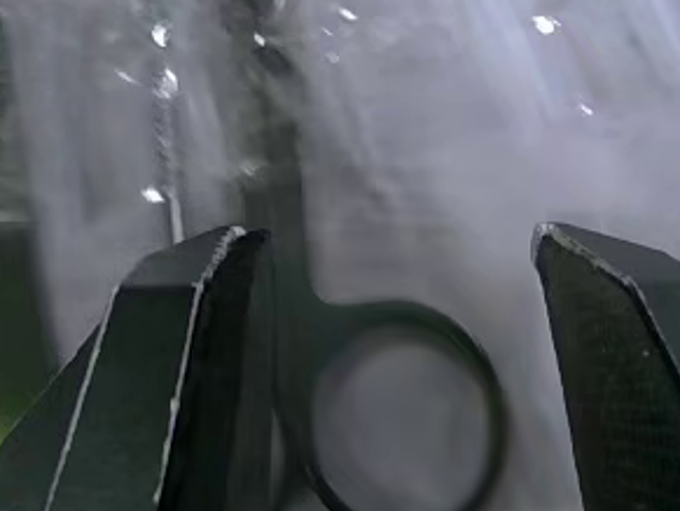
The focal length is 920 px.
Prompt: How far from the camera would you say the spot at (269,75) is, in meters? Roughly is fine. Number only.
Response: 0.12

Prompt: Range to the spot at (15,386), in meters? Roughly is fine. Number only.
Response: 0.11

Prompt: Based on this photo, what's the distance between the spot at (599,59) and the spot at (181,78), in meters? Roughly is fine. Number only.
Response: 0.06

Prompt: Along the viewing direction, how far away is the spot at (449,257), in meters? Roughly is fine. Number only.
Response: 0.12

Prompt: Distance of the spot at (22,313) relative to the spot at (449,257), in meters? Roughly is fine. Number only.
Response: 0.05

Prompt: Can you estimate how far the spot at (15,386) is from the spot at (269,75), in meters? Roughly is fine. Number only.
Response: 0.05

